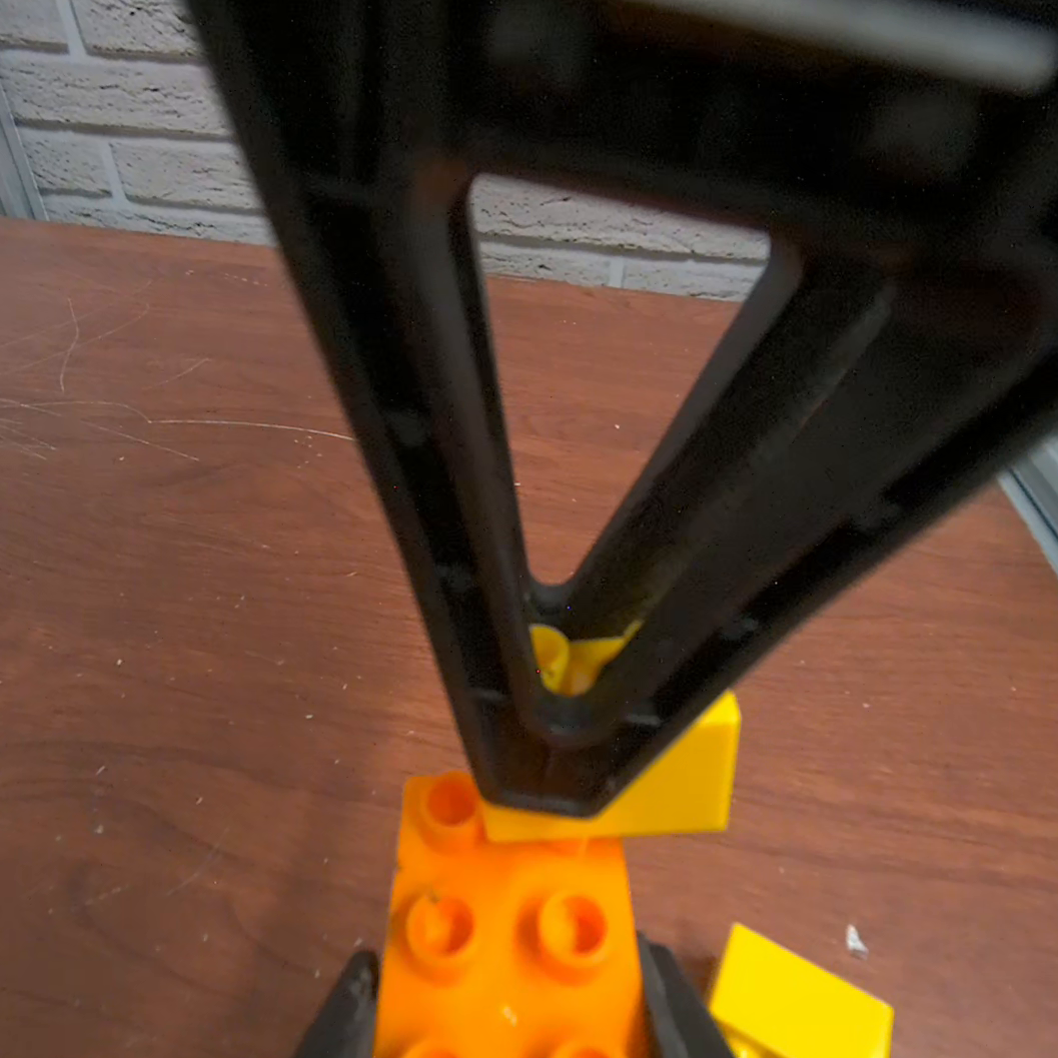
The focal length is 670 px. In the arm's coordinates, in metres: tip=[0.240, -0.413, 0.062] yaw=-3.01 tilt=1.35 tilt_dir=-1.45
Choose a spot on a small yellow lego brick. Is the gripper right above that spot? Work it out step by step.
Small yellow lego brick: at (805, 1029)
Where the gripper would land: (514, 968)
Gap right in the image ≈ 0.054 m
Gap up in the image ≈ 0.005 m (as if seen from straight overhead; perspective puts the point's pixel below the landing spot)
Image right, in the arm's axes = (cos(yaw), sin(yaw)) = (cos(-3.01), sin(-3.01)) = (-0.991, -0.131)
Image up, in the arm's axes = (-sin(yaw), cos(yaw)) = (0.131, -0.991)
Move = gap right × image right + gap up × image up = 0.054 × (-0.991, -0.131) + 0.005 × (0.131, -0.991) = (-0.053, -0.012) m
Target = tip + move = (0.240, -0.413) + (-0.053, -0.012) = (0.187, -0.425) m
Length of the move = √((-0.053)² + (-0.012)²) = 0.054 m
Lined up (within 0.02 m)? 0.054 ≥ 0.02, so no
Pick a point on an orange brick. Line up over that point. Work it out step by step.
Orange brick: at (511, 1037)
Where the gripper would land: (514, 968)
Gap right in the image ≈ -0.001 m
Gap up in the image ≈ -0.011 m
Image right, in the arm's axes = (cos(yaw), sin(yaw)) = (cos(-3.01), sin(-3.01)) = (-0.991, -0.131)
Image up, in the arm's axes = (-sin(yaw), cos(yaw)) = (0.131, -0.991)
Move = gap right × image right + gap up × image up = -0.001 × (-0.991, -0.131) + (-0.011) × (0.131, -0.991) = (0.000, 0.011) m
Target = tip + move = (0.240, -0.413) + (0.000, 0.011) = (0.240, -0.402) m
Length of the move = √(0.000² + 0.011²) = 0.011 m
Lined up already (within 0.02 m)? 0.011 < 0.02, so yes
